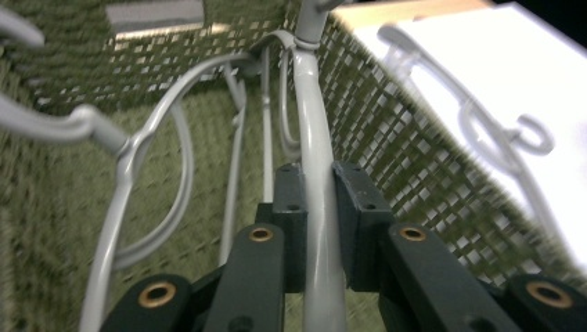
| depth at pixel (x=308, y=194) (inches) | 4 |
| spatial distance pixel (x=308, y=194) to pixel (x=40, y=194) (inches) | 9 |
| farther item, pixel (x=517, y=264) vs pixel (x=85, y=278) | pixel (x=85, y=278) |
| pixel (x=40, y=194) camera distance (inches) | 9 |
| distance from pixel (x=65, y=224) to pixel (x=85, y=278) (inches) | 2 |
| extra depth of pixel (x=245, y=159) over pixel (x=544, y=235) (inches) | 5 |
| pixel (x=65, y=224) depth value (inches) | 9 |
